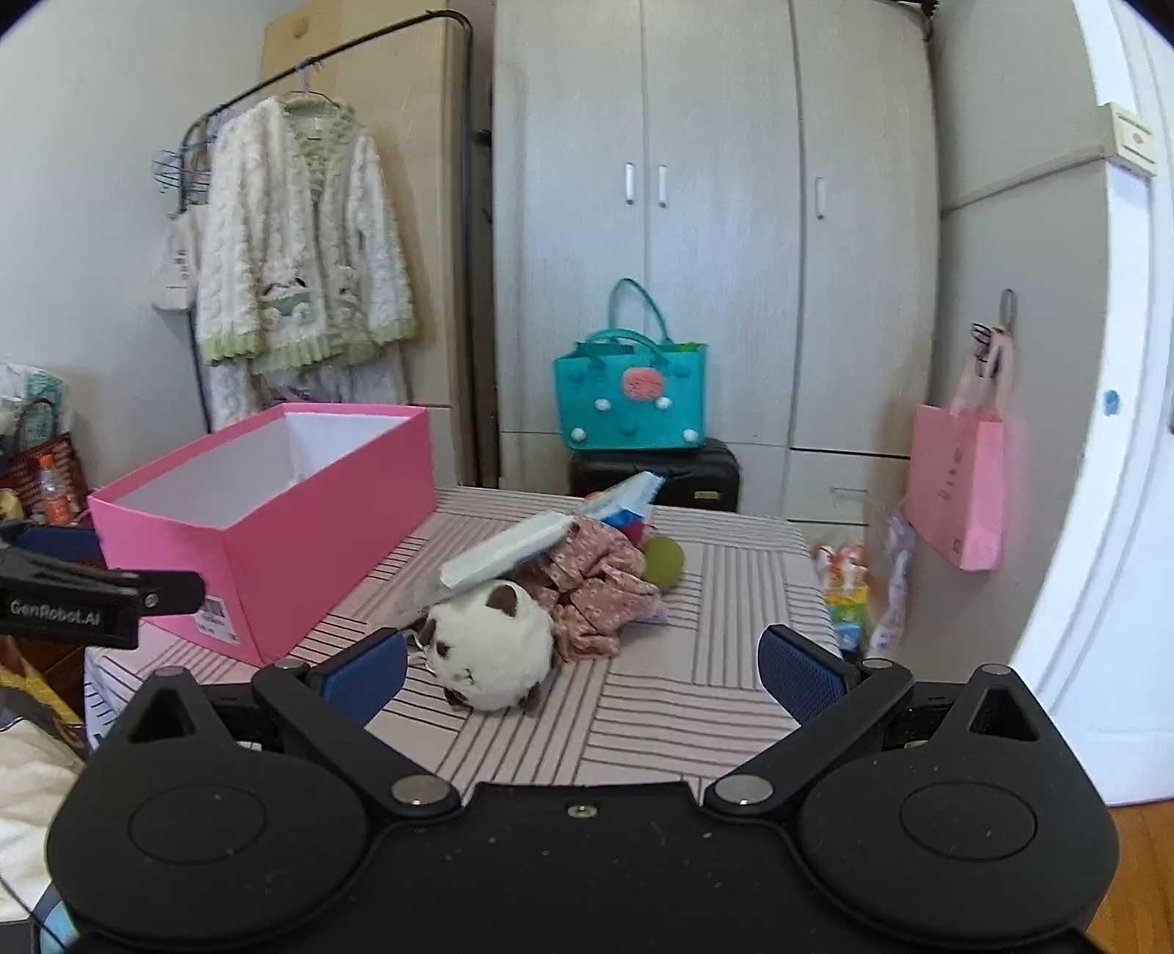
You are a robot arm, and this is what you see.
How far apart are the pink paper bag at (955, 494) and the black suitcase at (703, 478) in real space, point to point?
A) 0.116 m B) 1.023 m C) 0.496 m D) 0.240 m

C)

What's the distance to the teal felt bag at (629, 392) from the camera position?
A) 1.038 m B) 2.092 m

A)

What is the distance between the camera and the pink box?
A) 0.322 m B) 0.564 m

A)

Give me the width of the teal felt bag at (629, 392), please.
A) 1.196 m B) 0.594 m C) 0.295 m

C)

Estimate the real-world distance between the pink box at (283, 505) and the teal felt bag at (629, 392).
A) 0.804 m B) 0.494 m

A)

